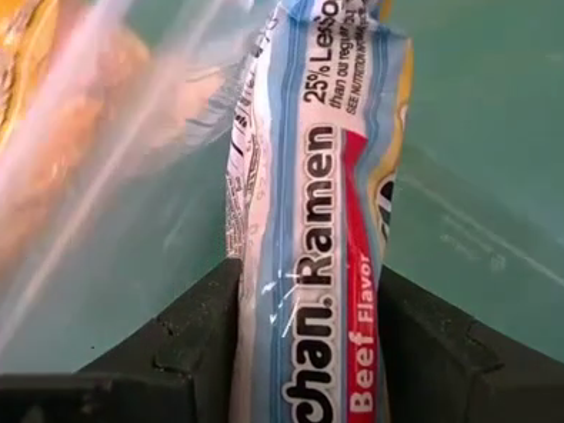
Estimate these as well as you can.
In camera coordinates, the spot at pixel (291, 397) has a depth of 0.077 meters.
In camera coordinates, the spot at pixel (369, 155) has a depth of 0.089 meters.
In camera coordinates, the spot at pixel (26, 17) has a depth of 0.144 meters.
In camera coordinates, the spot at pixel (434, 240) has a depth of 0.215 meters.
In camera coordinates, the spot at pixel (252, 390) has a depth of 0.080 meters.
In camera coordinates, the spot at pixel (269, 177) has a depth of 0.088 meters.
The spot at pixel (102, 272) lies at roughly 0.209 meters from the camera.
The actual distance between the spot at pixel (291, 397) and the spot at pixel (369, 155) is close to 0.046 meters.
